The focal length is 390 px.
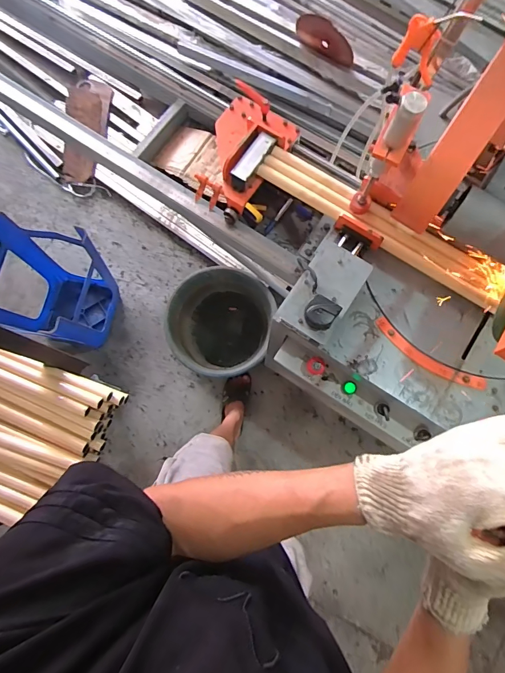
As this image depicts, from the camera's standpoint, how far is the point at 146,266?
1660mm

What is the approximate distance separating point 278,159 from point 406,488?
78.8 centimetres

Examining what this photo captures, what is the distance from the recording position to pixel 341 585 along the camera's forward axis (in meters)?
1.373

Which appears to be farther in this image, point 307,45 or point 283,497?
point 307,45

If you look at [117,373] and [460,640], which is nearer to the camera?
[460,640]

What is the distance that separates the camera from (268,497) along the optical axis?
1.156 ft

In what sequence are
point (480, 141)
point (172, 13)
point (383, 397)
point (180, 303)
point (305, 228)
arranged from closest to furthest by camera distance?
point (480, 141), point (383, 397), point (305, 228), point (180, 303), point (172, 13)

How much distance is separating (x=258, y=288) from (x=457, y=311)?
822mm

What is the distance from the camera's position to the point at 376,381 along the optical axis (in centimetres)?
80.0

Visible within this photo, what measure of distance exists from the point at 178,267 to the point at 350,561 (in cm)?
130.3

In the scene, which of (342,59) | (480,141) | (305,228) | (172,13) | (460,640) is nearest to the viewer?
(460,640)

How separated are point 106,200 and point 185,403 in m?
0.979

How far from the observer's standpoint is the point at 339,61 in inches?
64.96

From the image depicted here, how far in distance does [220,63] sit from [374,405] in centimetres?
177.5

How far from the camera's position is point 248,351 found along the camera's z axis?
1.579 meters

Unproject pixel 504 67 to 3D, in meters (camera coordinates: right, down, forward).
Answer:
(0.383, -0.410, 0.593)

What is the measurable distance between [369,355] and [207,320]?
0.873 metres

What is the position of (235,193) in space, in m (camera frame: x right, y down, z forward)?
(-0.040, -0.328, 0.896)

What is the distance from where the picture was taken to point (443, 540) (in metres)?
0.270

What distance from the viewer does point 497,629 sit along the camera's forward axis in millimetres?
1362

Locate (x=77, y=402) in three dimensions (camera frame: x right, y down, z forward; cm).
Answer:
(-45.4, 17.3, 101.4)

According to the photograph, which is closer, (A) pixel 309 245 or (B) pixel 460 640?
(B) pixel 460 640

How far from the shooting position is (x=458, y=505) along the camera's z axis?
0.866 ft
